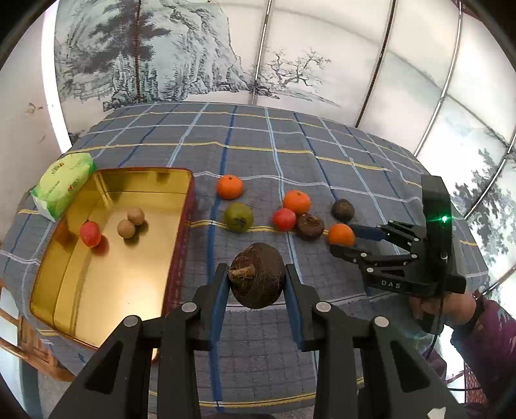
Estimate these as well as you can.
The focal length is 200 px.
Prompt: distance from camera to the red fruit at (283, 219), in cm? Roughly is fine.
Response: Around 25 cm.

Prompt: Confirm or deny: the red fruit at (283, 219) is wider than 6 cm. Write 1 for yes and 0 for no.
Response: 0

